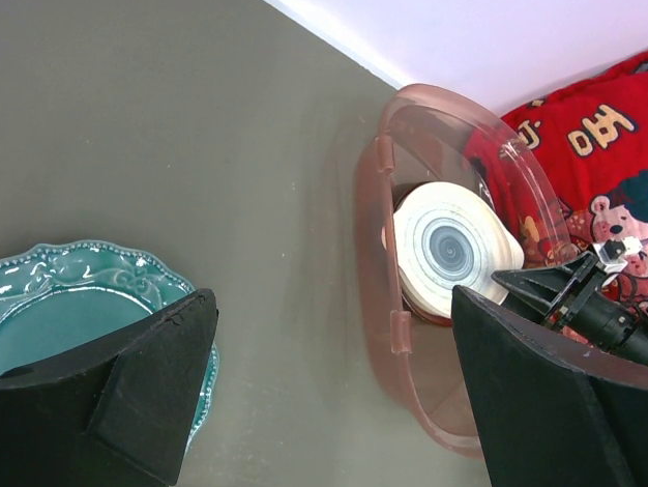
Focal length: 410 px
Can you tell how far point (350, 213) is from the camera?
517 millimetres.
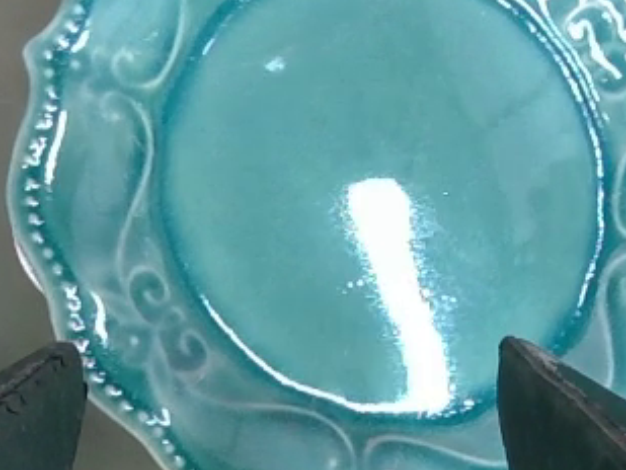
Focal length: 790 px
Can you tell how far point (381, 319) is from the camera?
217 millimetres.
